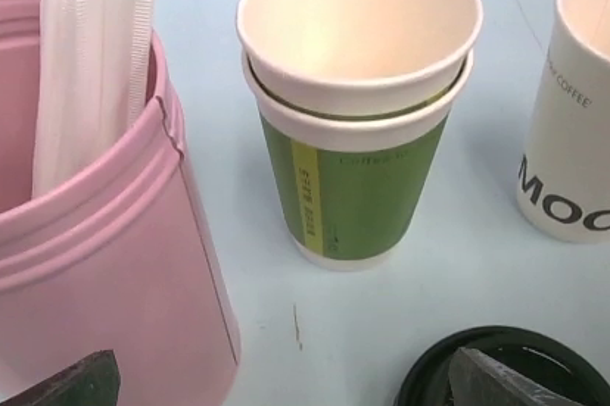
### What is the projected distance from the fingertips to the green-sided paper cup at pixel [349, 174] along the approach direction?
about 3.8 inches

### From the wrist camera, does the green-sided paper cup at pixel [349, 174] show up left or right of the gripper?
right

